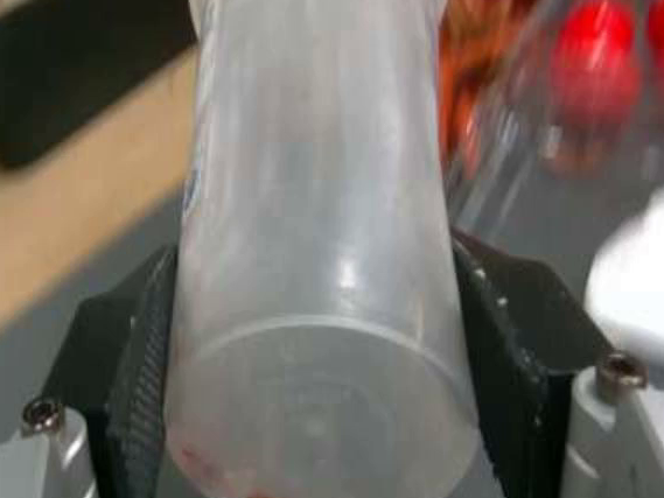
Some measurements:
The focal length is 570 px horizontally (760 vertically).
**The surface at x=586, y=377 is less than 4 cm from camera, true?
[1] No [2] Yes**
[1] No

**the depth at the surface at x=32, y=226?
[1] 19.2 cm [2] 30.0 cm**
[2] 30.0 cm

**Relative to the surface at x=64, y=446, how far back does the surface at x=89, y=226 sit?
[1] 47.2 cm [2] 21.5 cm [3] 228.0 cm [4] 103.7 cm**
[2] 21.5 cm

